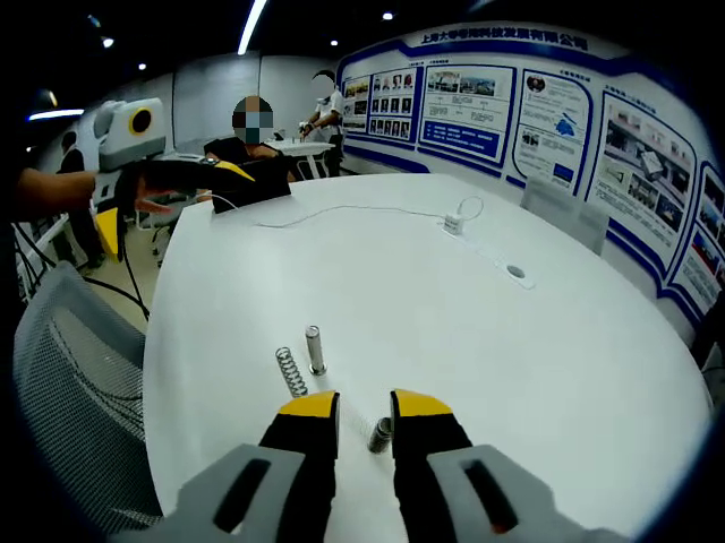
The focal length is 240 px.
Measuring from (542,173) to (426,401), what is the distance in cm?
221.1

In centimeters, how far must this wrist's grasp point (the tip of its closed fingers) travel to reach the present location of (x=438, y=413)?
5.5

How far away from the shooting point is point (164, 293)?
273 millimetres

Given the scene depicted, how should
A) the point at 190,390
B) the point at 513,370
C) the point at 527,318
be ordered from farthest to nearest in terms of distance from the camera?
the point at 527,318 > the point at 513,370 > the point at 190,390

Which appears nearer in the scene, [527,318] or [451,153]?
[527,318]

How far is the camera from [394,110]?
104.17 inches

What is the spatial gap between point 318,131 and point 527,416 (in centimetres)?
297.7

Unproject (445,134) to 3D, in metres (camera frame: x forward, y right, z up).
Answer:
(2.170, 0.870, 1.612)

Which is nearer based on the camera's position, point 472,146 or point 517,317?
point 517,317

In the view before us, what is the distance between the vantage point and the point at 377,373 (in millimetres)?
218

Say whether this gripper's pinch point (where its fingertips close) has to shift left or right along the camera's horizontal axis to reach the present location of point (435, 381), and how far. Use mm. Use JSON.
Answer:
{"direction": "right", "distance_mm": 63}

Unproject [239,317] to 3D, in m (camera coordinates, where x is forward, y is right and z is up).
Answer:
(0.260, -0.155, -0.045)

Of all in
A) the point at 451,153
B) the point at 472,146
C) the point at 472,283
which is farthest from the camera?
the point at 451,153

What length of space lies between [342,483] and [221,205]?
636mm

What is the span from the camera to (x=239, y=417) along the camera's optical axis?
0.536 ft

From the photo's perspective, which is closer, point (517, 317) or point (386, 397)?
point (386, 397)

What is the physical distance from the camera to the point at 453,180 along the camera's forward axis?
1006 mm

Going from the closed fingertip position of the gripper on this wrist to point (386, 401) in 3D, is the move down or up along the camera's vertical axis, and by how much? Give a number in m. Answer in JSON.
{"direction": "down", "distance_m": 0.047}

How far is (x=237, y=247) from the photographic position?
1.277 ft

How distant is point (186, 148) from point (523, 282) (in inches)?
174.27

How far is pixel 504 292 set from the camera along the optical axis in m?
0.337

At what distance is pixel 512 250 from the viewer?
18.21 inches

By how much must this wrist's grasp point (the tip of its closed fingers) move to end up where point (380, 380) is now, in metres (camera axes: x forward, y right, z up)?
(0.087, 0.009, -0.033)

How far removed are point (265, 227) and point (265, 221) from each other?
3.9cm

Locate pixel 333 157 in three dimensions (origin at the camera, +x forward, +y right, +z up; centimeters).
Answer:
(242.2, -37.2, 138.0)

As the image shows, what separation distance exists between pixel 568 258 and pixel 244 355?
0.749 meters

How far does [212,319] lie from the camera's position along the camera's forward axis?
0.250 metres
